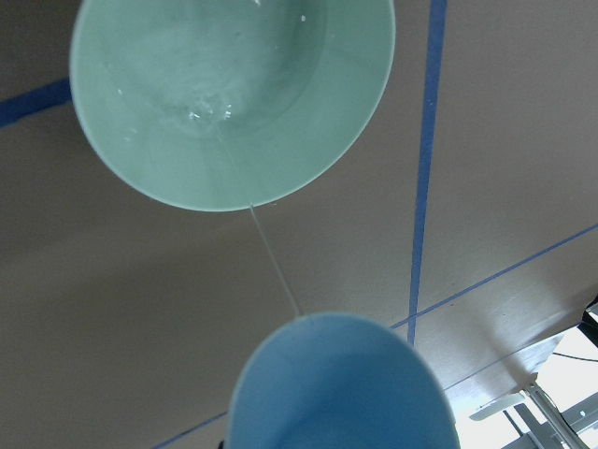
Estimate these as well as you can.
Can you tell me which is farther away, the spot at (390,149) or the bowl at (233,93)?
the spot at (390,149)
Checking: how far is the spot at (394,134) from my camera right now?
around 27.1 centimetres
Find the distance between the spot at (497,90) and the camera.
around 28.1 centimetres
Pick the farther one: the spot at (523,157) or the spot at (13,377).
the spot at (523,157)
How far from the camera would you say the spot at (533,64) is?
around 27.7 centimetres
What's the camera depth reading for the spot at (331,280)?
around 36.4 centimetres
